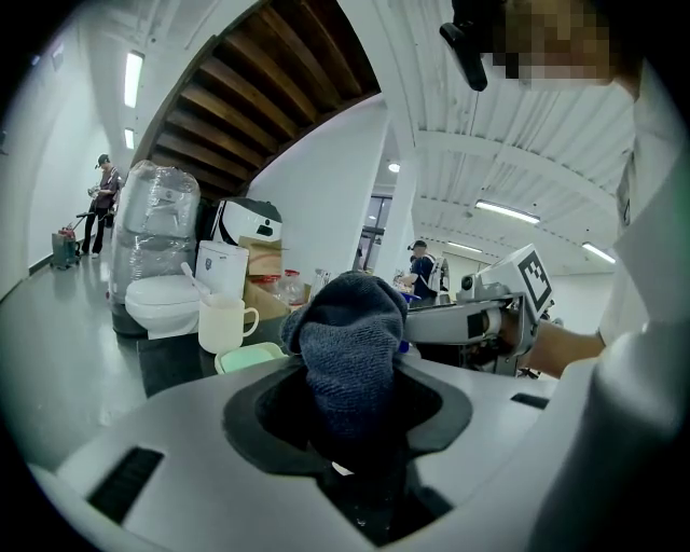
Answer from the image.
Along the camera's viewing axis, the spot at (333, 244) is 1337 mm out.
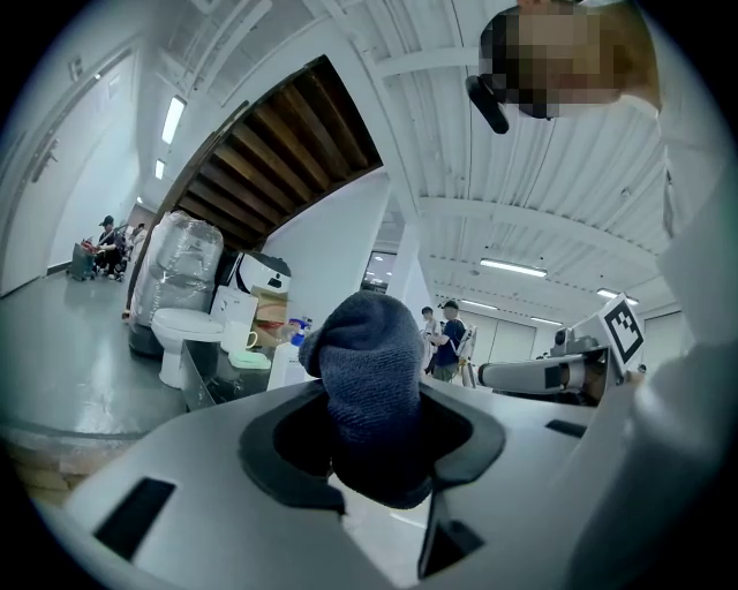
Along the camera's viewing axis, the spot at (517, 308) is 3988 mm out.
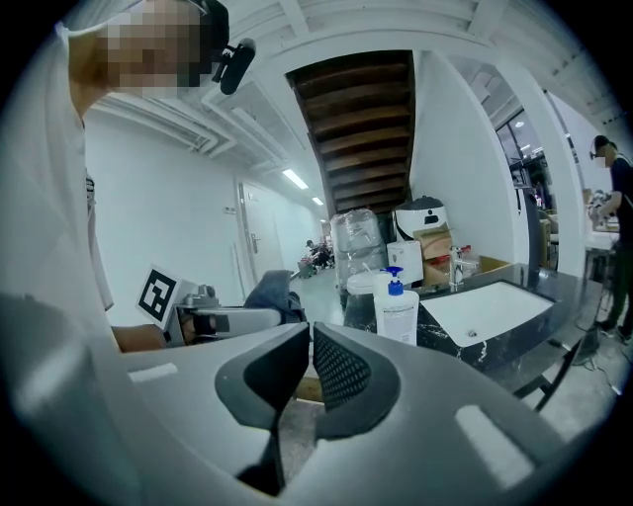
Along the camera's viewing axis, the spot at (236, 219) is 2038 mm out.
